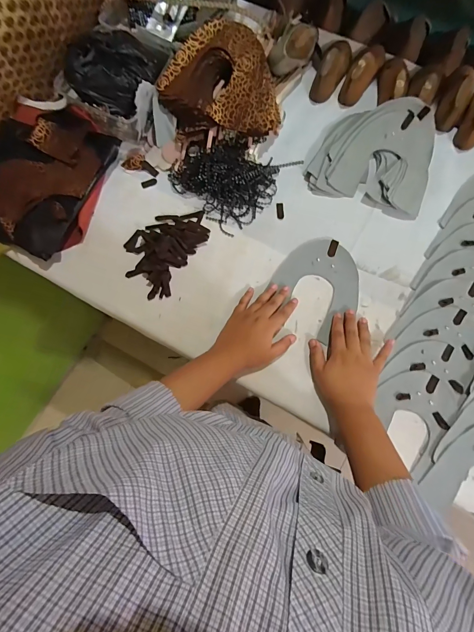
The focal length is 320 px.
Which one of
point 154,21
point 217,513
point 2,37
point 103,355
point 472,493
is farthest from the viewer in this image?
point 103,355

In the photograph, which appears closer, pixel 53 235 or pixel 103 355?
pixel 53 235

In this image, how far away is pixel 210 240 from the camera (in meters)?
0.536

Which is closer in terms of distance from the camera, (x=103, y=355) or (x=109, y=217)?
(x=109, y=217)

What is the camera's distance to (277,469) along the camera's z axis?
228 mm

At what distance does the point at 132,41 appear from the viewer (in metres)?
0.541

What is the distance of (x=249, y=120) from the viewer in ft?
1.695

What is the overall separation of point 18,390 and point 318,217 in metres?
1.051

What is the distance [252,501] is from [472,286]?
1.652ft

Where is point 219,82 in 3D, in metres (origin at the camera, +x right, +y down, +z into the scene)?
(-0.030, -0.401, 0.552)

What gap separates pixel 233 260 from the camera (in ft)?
1.733

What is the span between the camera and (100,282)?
1.737ft

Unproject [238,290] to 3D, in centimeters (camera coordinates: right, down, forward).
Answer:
(0.2, -4.1, 51.2)

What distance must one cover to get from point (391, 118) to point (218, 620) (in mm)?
674

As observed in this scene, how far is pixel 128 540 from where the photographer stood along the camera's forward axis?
0.518 ft

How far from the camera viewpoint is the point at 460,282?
50.6 cm

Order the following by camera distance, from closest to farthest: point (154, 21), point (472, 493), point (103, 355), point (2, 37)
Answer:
point (472, 493) < point (2, 37) < point (154, 21) < point (103, 355)

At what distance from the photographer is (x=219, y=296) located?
51.0 centimetres

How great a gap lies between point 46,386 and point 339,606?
124.9 cm

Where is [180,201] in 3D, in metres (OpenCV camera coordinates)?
(-0.098, -0.200, 0.559)

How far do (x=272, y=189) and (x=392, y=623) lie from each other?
0.546 metres

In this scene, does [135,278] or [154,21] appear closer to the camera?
[135,278]

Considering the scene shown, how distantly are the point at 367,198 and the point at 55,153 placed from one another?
545mm
